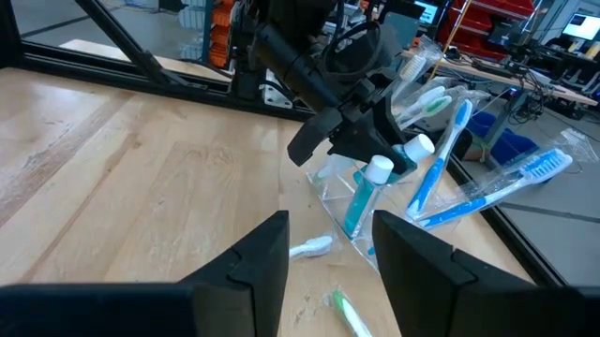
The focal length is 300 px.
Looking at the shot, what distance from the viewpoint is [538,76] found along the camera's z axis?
2.333 metres

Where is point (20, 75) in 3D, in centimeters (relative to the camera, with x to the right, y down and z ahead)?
(-41.9, -14.2, 44.7)

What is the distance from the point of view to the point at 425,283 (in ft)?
0.229

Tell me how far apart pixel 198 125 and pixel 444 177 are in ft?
1.335

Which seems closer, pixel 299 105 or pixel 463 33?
pixel 299 105

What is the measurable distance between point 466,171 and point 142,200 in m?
0.484

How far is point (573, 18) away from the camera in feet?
12.994

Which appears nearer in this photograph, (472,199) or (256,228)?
(256,228)

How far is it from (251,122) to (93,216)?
0.280 meters

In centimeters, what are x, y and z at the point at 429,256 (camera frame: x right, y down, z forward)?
(3.0, 2.0, 7.0)

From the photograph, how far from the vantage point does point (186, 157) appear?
1.253ft

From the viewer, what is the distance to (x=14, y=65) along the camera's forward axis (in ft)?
1.504

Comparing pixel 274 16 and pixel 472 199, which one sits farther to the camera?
pixel 274 16

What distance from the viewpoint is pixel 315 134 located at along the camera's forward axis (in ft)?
0.821

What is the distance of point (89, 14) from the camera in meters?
0.429

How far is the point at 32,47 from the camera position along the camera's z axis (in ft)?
1.571

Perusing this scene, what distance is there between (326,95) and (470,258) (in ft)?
0.798
